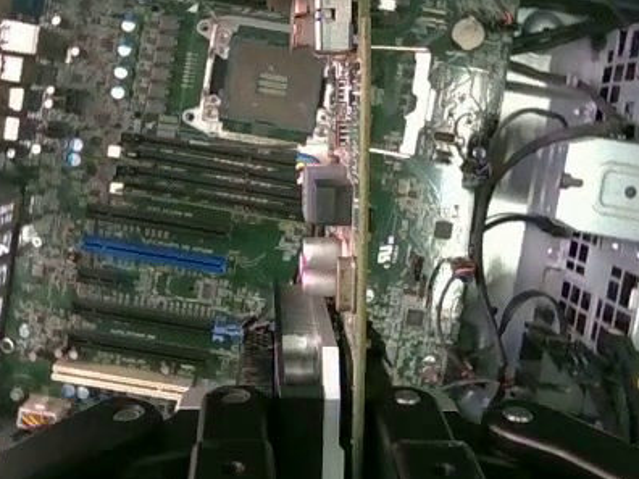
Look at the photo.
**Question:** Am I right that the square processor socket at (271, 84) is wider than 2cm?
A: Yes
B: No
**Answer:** A

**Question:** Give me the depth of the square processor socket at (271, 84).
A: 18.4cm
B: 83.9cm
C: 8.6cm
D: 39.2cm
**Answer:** D

